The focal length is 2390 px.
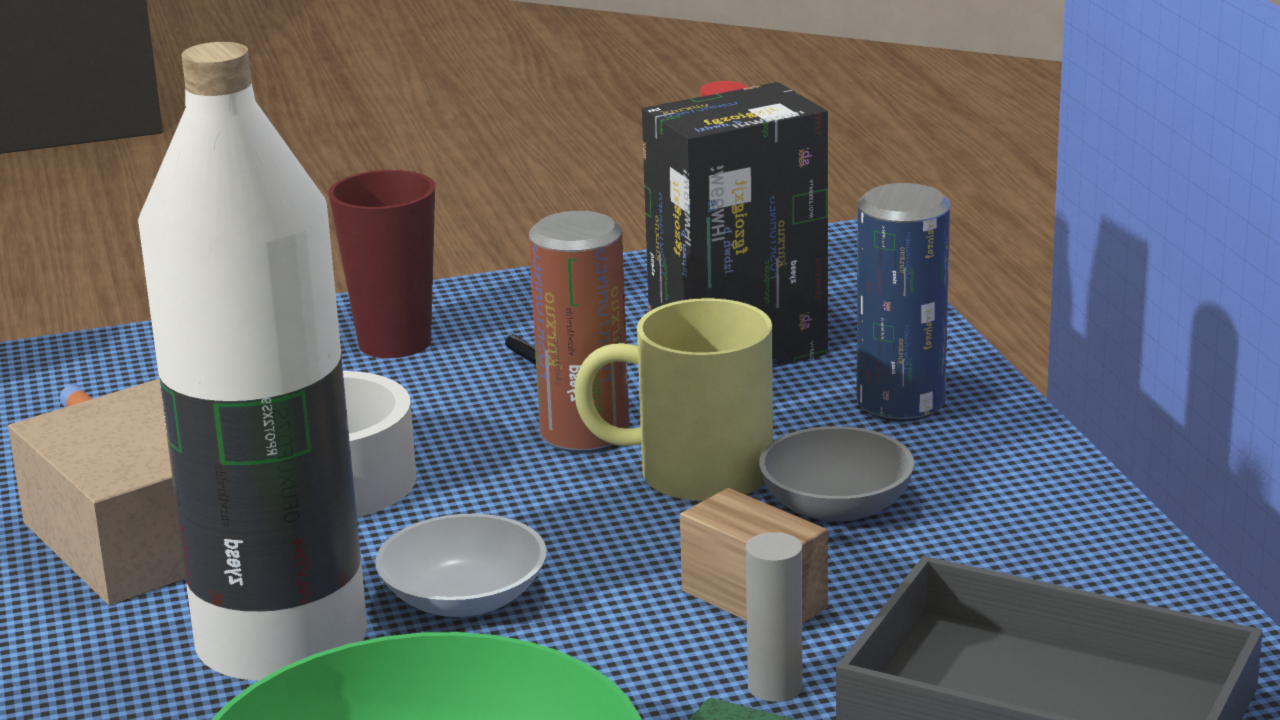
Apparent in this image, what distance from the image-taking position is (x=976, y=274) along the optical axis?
3674 millimetres

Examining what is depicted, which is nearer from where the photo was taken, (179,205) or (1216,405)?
(179,205)

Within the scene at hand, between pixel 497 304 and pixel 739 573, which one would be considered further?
pixel 497 304

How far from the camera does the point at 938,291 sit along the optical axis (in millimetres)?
1382

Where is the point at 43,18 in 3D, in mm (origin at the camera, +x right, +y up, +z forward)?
(-1056, 604, 4224)

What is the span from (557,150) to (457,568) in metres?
2.998

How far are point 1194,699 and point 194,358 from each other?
0.499 meters

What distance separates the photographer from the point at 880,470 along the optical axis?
1339 millimetres

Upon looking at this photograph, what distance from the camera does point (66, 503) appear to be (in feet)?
4.146

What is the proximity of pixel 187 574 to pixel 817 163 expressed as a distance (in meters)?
0.477

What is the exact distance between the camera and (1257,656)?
1.134 metres

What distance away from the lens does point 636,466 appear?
1.375 m

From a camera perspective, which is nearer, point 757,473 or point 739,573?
point 739,573

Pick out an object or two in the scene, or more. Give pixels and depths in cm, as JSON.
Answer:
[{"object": "bottle", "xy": [251, 381], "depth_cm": 111.3}, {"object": "can", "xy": [902, 301], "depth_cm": 137.7}]

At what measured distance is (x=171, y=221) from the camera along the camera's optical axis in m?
1.091

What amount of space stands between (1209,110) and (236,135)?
0.692 metres

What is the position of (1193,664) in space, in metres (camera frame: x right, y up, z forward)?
(0.268, -0.147, 1.154)

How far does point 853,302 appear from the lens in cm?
157.2
